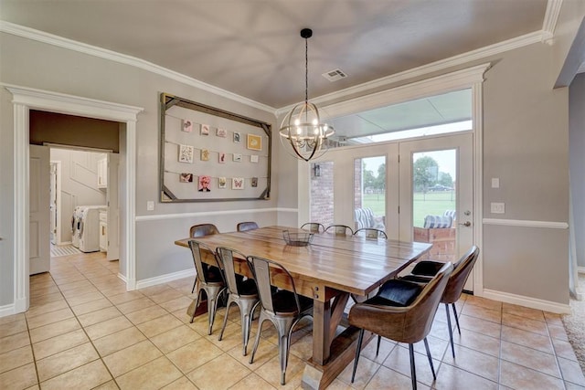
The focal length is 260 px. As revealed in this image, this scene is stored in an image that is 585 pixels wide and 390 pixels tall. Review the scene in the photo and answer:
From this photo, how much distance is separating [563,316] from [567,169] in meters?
1.50

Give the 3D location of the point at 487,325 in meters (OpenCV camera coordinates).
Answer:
(1.86, 1.24, 2.46)

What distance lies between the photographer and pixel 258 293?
1959 mm

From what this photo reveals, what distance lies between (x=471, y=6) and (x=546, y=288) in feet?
9.68

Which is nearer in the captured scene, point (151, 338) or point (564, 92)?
point (151, 338)

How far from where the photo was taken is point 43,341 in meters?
2.20

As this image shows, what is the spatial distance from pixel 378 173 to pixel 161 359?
137 inches

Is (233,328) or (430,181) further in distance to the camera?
(430,181)

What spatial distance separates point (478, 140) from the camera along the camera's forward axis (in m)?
3.11

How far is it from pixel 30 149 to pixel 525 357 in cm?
635

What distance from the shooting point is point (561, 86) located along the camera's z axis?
2637mm

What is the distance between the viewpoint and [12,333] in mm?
2295

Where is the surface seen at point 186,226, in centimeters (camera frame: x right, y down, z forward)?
(-161, 48, 392)

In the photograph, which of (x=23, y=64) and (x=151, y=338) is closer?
(x=151, y=338)

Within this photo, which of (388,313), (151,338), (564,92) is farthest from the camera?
(564,92)

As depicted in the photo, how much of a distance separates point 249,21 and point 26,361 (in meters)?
3.43

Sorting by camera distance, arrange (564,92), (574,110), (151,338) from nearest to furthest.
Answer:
(151,338) → (564,92) → (574,110)

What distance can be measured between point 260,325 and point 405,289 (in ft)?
3.80

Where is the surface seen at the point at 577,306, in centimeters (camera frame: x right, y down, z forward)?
(311, 122, 283)

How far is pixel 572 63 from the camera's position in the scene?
7.26 feet

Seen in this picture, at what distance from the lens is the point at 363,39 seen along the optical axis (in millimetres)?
2857

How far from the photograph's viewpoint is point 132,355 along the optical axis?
6.61 ft

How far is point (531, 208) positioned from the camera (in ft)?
9.30
